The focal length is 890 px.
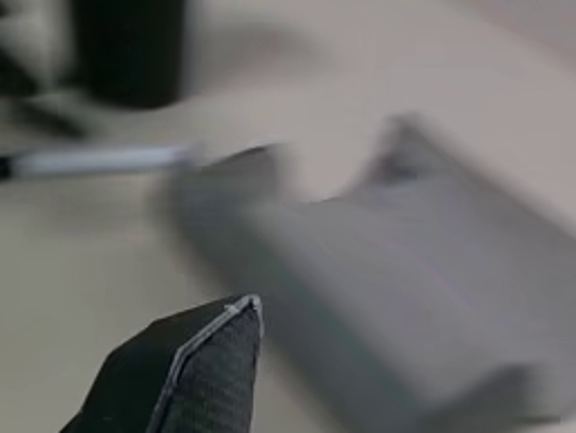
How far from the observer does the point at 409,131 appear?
386mm

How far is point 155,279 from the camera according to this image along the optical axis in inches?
12.53

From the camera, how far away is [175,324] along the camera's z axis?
8.5cm

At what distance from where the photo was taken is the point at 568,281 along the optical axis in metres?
0.323

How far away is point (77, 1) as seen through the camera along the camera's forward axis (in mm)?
403

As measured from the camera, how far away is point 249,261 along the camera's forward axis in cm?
29.5

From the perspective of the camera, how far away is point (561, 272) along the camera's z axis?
1.075 feet

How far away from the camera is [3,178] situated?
0.357 m
